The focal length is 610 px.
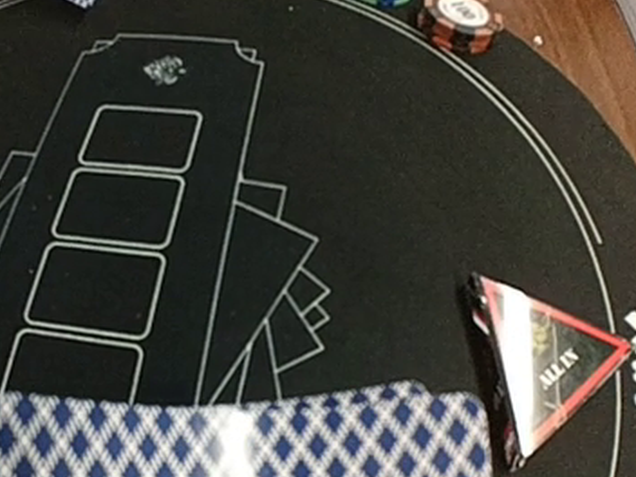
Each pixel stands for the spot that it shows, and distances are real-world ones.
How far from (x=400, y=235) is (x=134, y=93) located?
130mm

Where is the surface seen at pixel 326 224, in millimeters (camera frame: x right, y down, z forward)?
(3, -5, 223)

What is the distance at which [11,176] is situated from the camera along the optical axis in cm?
22.4

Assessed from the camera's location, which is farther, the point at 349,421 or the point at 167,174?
the point at 167,174

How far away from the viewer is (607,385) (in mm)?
199

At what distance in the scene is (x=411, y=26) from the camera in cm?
29.5

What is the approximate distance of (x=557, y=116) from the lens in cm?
27.1

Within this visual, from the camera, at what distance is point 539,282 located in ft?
0.720

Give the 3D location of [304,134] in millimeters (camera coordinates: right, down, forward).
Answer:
(-5, -42, 247)

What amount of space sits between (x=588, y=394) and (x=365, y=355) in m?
0.077

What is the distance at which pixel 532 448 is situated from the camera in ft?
0.572

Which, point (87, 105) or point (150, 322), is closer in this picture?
point (150, 322)

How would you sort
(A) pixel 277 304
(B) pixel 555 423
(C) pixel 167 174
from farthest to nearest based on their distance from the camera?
(C) pixel 167 174 > (A) pixel 277 304 > (B) pixel 555 423

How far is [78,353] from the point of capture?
187 mm

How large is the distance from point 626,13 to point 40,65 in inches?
13.37

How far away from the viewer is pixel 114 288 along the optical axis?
7.94 inches

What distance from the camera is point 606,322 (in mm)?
213

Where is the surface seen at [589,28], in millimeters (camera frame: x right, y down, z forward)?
(160, -126, 323)

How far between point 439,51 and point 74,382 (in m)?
0.221

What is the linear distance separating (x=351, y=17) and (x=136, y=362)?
20.0cm

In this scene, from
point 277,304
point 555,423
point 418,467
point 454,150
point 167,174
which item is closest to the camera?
point 418,467

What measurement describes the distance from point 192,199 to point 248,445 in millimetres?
169
